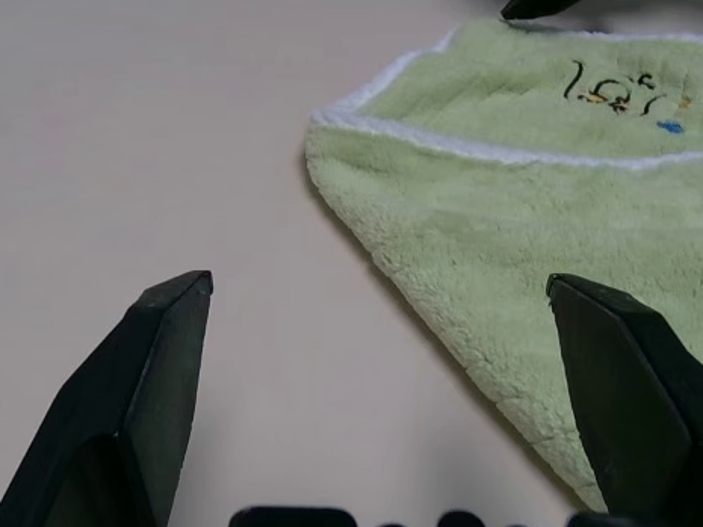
From where this photo was taken, how far away is the surface at (313, 172)? Estimated at 23 cm.
What's the distance from my viewpoint to the surface at (342, 46)? I'd say 31 cm.
I wonder if the surface at (319, 216) is further away from the camera than the surface at (250, 521). (Y/N) Y
Is the surface at (327, 367) further away from the camera than the surface at (55, 178)? (Y/N) N
Give me the range from the camera to the surface at (257, 419). Looks like 17 cm.
